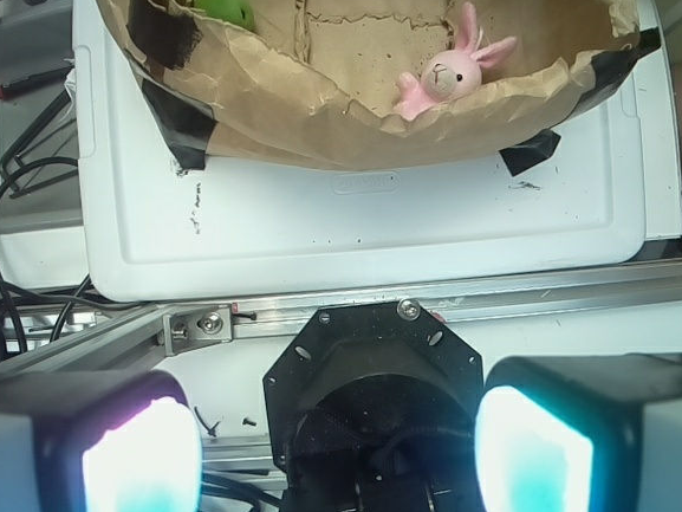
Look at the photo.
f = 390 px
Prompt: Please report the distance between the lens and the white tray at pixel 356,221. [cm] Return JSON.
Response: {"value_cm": 27.5}

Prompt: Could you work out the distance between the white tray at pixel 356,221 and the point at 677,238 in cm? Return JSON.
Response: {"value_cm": 23.8}

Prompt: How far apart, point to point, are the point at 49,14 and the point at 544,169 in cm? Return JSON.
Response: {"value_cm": 41.1}

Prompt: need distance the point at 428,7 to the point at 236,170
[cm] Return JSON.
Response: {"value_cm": 18.7}

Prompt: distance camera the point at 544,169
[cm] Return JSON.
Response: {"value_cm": 27.7}

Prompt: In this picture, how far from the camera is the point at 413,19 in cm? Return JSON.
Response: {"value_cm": 28.3}

